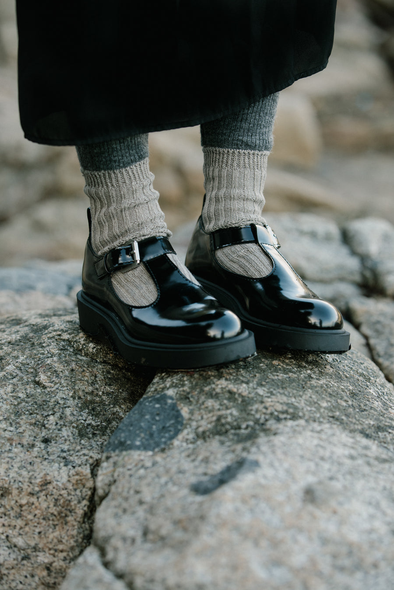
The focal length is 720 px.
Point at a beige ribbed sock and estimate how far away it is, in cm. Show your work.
Pixel: (128, 224)
Edges: (116, 170), (145, 304)
Size in the image = √((145 − 116)² + (304 − 170)²) = 137 px
Physical size ≈ 17.7 cm
Depth = focal length × physical size / size in the image = 720 × 17.7 / 137 = 93.0 cm
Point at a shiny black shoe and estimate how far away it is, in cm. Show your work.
Pixel: (163, 320)
Edges: (82, 274), (248, 355)
Size in the image = √((248 − 82)² + (355 − 274)²) = 185 px
Physical size ≈ 22.7 cm
Depth = focal length × physical size / size in the image = 720 × 22.7 / 185 = 88.3 cm
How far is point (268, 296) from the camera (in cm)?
92.3
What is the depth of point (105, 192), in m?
0.92
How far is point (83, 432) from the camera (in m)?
0.87
